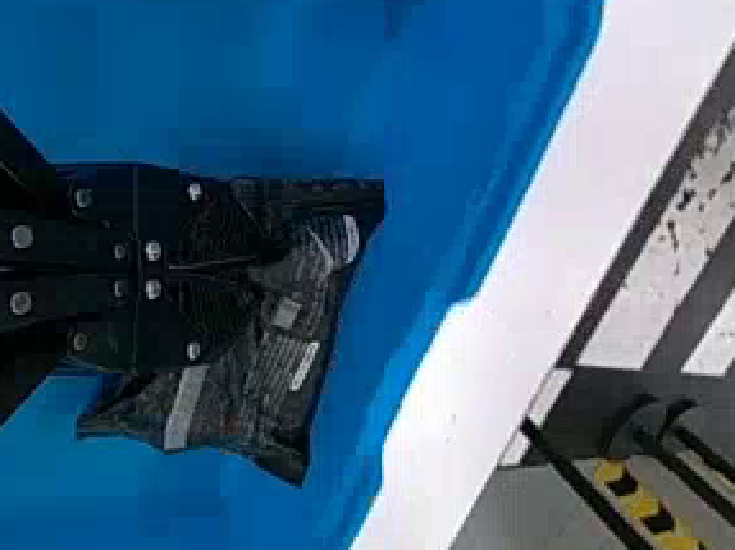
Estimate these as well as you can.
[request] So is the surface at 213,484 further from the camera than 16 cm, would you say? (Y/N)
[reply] Y.
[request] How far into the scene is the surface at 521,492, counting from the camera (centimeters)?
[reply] 204.7 cm.
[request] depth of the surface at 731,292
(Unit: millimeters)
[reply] About 2039 mm.
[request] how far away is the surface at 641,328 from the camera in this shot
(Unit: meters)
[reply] Estimated at 1.869 m.
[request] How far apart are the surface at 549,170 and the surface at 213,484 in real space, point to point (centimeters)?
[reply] Straight line: 23.9 cm.
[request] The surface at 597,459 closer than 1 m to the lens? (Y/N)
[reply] N.
